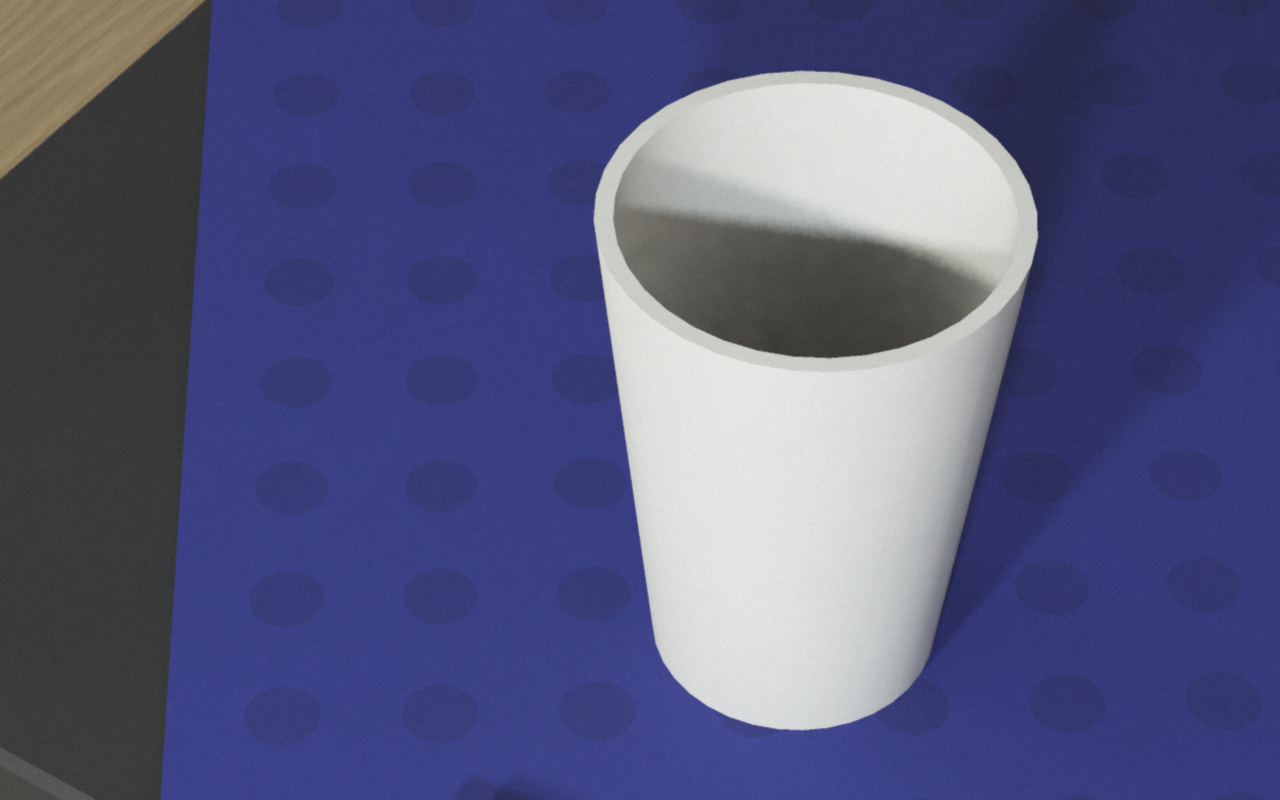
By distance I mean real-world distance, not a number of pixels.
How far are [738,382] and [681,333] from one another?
0.011 m

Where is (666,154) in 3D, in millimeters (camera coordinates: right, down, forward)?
(4, -40, 676)

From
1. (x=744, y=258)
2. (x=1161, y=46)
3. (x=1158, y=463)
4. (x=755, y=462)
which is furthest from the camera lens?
(x=1161, y=46)

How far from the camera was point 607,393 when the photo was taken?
0.765 metres

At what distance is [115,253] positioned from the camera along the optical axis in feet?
2.596

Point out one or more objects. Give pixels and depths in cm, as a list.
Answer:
- cup [807, 455]: 64.9 cm

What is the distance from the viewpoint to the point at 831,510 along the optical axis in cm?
66.1

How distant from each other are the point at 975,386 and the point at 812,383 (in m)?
0.032

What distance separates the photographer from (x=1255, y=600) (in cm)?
73.0

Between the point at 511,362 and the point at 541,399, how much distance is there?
11 mm

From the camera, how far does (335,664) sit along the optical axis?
0.718 metres

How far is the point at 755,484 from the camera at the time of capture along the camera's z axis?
2.156ft

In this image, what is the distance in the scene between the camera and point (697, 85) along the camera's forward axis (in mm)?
826

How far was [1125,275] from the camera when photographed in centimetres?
78.8

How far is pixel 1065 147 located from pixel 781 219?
0.133 m

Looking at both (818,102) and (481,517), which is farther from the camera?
(481,517)

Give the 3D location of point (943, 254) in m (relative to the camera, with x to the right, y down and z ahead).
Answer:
(0.050, -0.024, 0.688)
